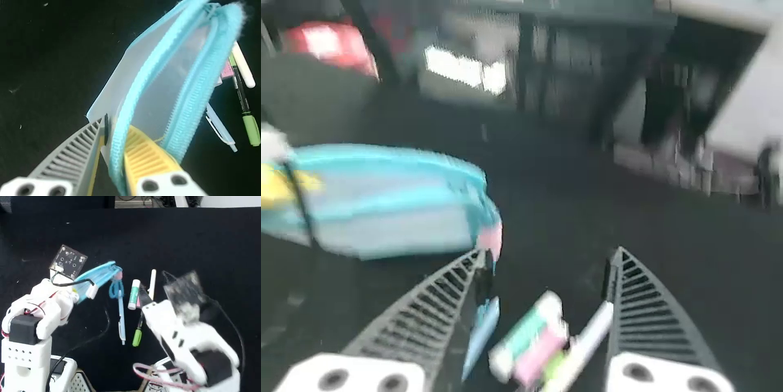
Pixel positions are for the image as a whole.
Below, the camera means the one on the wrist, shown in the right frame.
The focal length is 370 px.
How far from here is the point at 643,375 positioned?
0.251 feet

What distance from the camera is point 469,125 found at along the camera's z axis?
1.720ft

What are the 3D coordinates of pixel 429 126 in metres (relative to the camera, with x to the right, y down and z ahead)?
(-0.124, -0.092, 0.518)

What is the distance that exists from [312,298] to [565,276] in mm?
241

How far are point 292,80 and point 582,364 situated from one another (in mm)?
570

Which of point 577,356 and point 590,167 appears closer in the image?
point 577,356

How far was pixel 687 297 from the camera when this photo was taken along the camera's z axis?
1.203ft

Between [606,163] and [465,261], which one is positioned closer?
[465,261]

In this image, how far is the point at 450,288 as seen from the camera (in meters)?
0.10

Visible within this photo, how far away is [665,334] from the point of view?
87mm

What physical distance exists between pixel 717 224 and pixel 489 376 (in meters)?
0.31

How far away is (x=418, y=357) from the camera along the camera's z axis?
8.1 cm

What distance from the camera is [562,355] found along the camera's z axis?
32.3cm

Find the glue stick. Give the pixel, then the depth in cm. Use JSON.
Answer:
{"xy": [526, 347], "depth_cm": 32.5}

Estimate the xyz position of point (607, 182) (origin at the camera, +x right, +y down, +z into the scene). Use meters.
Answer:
(0.114, -0.012, 0.466)

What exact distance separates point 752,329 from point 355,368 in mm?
385

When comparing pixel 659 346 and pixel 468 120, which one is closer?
pixel 659 346

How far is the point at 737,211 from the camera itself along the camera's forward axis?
1.466 feet
